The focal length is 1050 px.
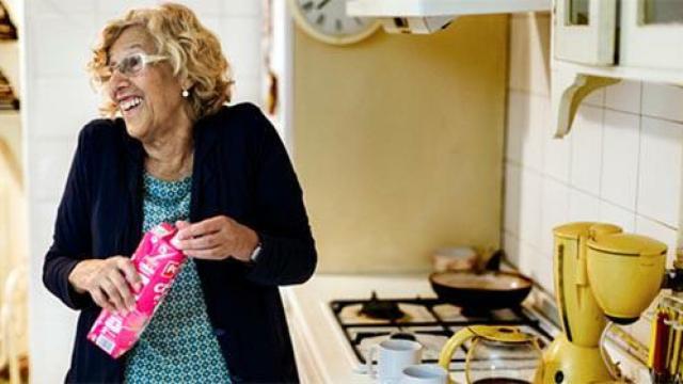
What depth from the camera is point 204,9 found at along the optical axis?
2.34m

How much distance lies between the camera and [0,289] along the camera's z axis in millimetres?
2924

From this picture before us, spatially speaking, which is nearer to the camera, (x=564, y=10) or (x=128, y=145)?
(x=564, y=10)

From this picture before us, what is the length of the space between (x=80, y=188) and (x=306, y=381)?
2.24 feet

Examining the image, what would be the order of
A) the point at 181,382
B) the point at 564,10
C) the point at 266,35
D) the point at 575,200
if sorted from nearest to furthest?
1. the point at 564,10
2. the point at 181,382
3. the point at 575,200
4. the point at 266,35

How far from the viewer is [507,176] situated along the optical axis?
2789mm

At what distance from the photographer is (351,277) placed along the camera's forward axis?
2.78 m

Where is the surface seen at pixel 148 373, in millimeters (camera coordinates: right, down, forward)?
(-340, 321, 1854)

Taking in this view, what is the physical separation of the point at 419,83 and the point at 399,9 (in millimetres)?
785

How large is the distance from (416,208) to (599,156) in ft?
2.43

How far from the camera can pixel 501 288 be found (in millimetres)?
2473

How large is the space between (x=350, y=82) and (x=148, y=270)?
3.86 ft

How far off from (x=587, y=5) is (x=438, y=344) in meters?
0.95

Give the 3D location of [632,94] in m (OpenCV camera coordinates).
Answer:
(0.54, -0.18, 1.96)

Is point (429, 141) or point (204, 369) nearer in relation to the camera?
point (204, 369)

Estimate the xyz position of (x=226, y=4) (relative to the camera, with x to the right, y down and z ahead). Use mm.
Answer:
(-255, -417, 2338)

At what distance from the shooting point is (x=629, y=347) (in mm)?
1925

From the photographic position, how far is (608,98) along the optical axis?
2.08m

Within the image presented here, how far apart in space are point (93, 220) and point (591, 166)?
1018 mm

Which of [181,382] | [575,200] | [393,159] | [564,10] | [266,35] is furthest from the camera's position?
[266,35]

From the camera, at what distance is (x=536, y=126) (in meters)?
2.57

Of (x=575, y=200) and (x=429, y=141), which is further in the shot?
(x=429, y=141)

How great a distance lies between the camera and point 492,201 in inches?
111
